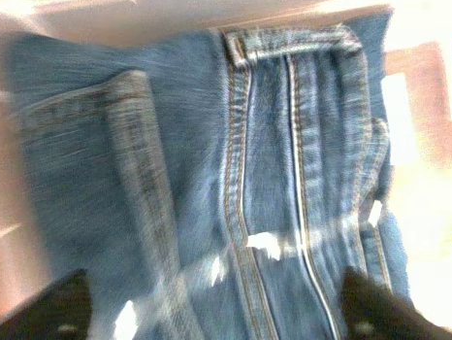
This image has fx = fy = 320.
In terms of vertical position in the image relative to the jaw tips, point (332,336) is further down.
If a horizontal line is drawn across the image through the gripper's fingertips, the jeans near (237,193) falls above it.
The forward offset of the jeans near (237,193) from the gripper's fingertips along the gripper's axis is 7 centimetres.
